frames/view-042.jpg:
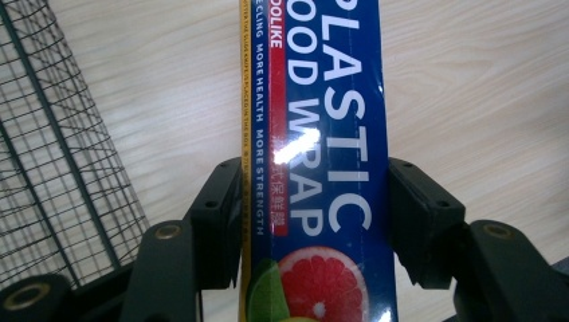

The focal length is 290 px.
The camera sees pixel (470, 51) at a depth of 30.8 cm.
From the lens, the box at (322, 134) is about 9.1 cm away.
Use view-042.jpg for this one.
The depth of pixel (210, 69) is 26.5 cm.
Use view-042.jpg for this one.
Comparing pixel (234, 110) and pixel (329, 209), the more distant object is pixel (234, 110).
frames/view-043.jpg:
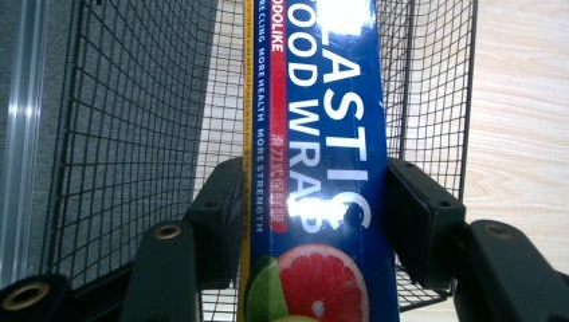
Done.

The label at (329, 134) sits 9.0 cm from the camera.
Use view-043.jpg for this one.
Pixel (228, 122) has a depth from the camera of 34.9 cm.
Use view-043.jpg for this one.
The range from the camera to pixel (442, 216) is 6.9 cm.
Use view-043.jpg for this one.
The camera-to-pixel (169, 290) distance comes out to 5.1 cm.
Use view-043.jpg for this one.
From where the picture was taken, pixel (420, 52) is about 36.7 cm away.
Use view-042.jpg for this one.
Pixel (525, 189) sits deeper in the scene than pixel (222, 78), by 5.8 cm.
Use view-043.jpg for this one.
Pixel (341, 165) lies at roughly 8.8 cm from the camera.
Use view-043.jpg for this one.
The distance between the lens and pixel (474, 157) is 37.2 cm.
